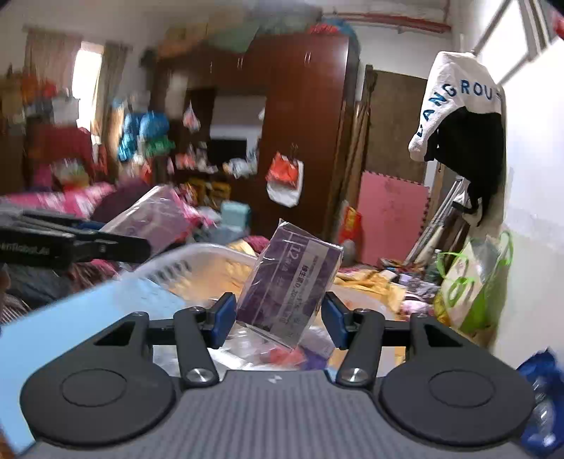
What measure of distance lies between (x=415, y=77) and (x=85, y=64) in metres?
4.101

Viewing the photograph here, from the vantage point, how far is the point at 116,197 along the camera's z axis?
45.27 inches

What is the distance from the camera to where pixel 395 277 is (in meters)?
1.406

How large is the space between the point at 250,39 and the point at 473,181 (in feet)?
8.593

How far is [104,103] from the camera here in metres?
2.731

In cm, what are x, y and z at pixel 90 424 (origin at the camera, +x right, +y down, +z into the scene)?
(-3.7, 3.7, 3.2)

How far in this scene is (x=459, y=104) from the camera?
0.823 metres

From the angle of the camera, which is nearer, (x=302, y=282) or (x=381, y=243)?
(x=302, y=282)

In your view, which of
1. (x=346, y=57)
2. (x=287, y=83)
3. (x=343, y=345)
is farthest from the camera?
(x=287, y=83)

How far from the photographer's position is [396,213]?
2.482 m

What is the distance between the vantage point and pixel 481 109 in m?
0.845

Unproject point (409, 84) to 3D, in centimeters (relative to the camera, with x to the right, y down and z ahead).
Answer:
(137.9, -160.0, 220.1)

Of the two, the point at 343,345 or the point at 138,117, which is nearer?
the point at 343,345

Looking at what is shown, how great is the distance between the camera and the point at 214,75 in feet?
8.419

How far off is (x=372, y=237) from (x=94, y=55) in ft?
14.100

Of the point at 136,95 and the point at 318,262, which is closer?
the point at 318,262

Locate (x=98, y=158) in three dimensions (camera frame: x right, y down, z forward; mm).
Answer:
(-2422, -1047, 2838)

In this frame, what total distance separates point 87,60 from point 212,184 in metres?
2.647

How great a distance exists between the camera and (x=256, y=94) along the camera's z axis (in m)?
2.780

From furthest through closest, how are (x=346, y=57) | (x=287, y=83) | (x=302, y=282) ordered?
(x=287, y=83) → (x=346, y=57) → (x=302, y=282)

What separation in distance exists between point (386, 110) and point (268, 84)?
4.134 ft

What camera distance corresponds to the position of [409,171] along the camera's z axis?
243.4cm

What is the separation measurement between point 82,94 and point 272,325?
156.98 inches
